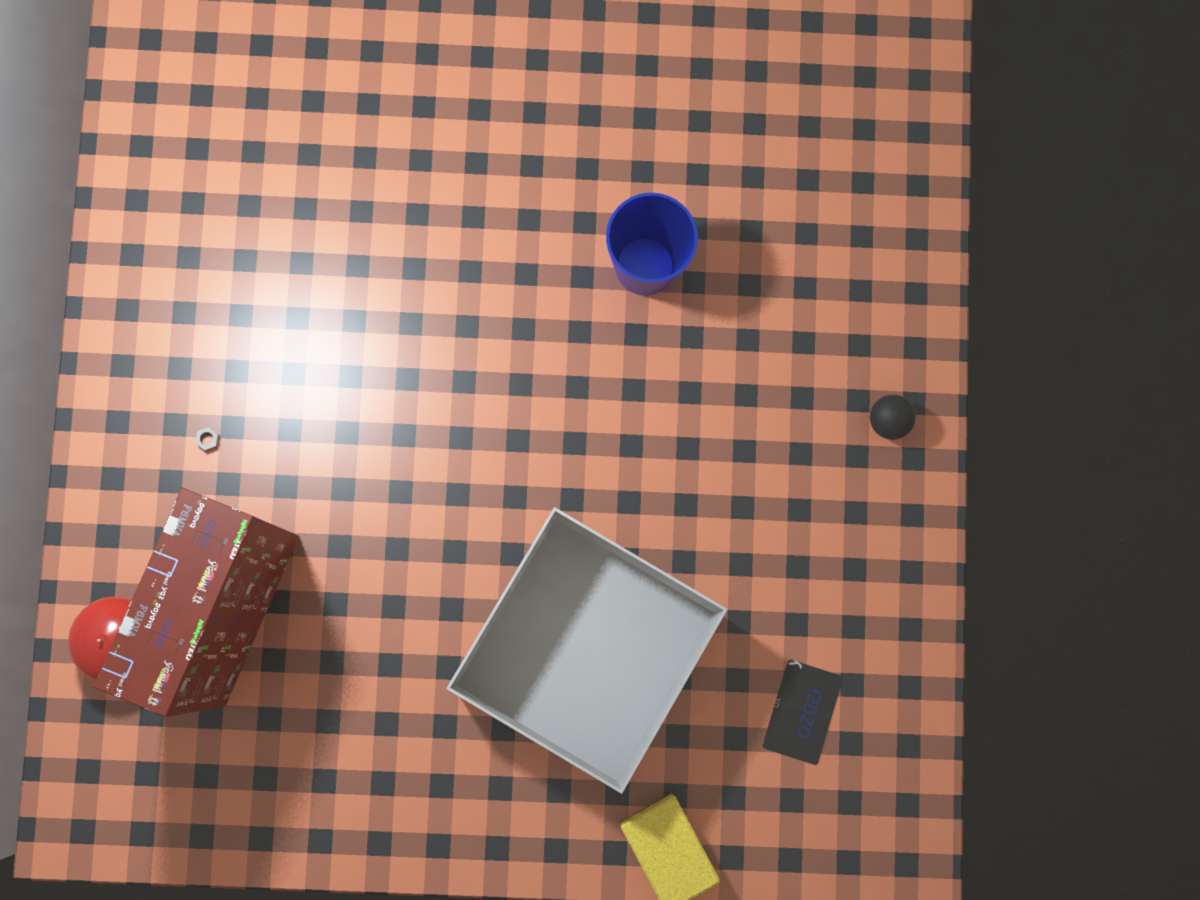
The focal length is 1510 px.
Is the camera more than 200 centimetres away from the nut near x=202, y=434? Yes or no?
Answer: no
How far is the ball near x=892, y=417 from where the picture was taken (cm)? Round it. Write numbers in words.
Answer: one hundred forty centimetres
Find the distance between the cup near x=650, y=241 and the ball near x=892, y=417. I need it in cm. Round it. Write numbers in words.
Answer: twenty-nine centimetres
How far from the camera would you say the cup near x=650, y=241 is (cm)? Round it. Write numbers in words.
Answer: one hundred forty-five centimetres
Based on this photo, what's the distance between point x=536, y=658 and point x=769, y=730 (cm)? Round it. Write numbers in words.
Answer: twenty-three centimetres
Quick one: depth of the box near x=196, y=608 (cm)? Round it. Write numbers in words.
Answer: one hundred eighteen centimetres
